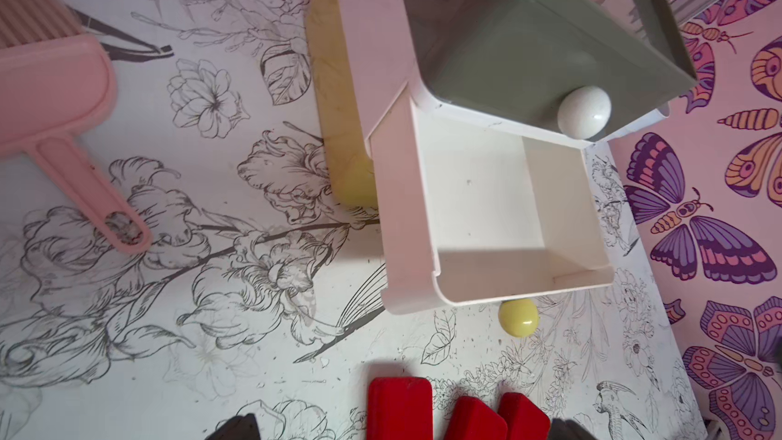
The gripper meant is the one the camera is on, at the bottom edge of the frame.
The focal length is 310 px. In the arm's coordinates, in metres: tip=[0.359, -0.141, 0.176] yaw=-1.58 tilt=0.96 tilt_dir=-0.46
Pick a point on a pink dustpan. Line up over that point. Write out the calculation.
Pink dustpan: at (38, 83)
Where the gripper would land: (286, 405)
Error right in the picture ≈ -0.173 m
Error up in the picture ≈ 0.178 m
Picture right, in the arm's axes = (cos(yaw), sin(yaw)) = (cos(-1.58), sin(-1.58)) = (-0.009, -1.000)
Picture up, in the arm's axes = (-sin(yaw), cos(yaw)) = (1.000, -0.009)
Move = error right * picture right + error up * picture up = -0.173 * (-0.009, -1.000) + 0.178 * (1.000, -0.009) = (0.180, 0.171) m
Goal = tip + move = (0.359, -0.141) + (0.180, 0.171) = (0.539, 0.030) m
Length of the move = sqrt(0.180^2 + 0.171^2) = 0.248 m
Already lined up (within 0.02 m)? 0.248 >= 0.02, so no
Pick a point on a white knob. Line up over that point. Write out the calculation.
White knob: at (583, 113)
Where the gripper would land: (286, 405)
Error right in the picture ≈ 0.114 m
Error up in the picture ≈ 0.156 m
Picture right, in the arm's axes = (cos(yaw), sin(yaw)) = (cos(-1.58), sin(-1.58)) = (-0.009, -1.000)
Picture up, in the arm's axes = (-sin(yaw), cos(yaw)) = (1.000, -0.009)
Move = error right * picture right + error up * picture up = 0.114 * (-0.009, -1.000) + 0.156 * (1.000, -0.009) = (0.155, -0.115) m
Goal = tip + move = (0.359, -0.141) + (0.155, -0.115) = (0.514, -0.256) m
Length of the move = sqrt(0.155^2 + (-0.115)^2) = 0.193 m
Already lined up (within 0.02 m)? 0.193 >= 0.02, so no
